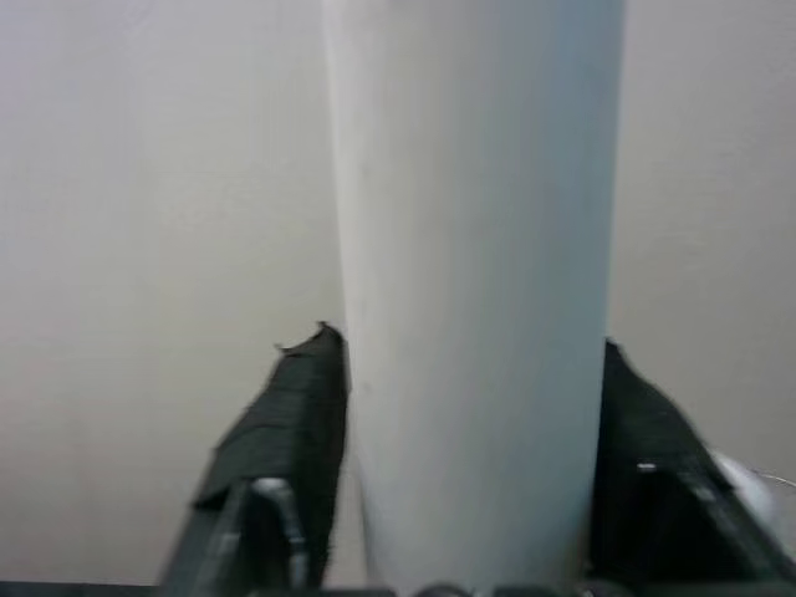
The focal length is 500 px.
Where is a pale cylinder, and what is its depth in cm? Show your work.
Location: (490, 440)
Edges: (345, 297), (605, 297)
Span in the image = 605 - 345 = 260 px
True span ≈ 3.3 cm
Distance = focal length · true span / span in the image = 500 · 3.3 / 260 = 6.3 cm
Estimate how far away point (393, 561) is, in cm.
7.0
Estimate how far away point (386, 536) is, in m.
0.069
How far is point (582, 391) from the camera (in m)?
0.063
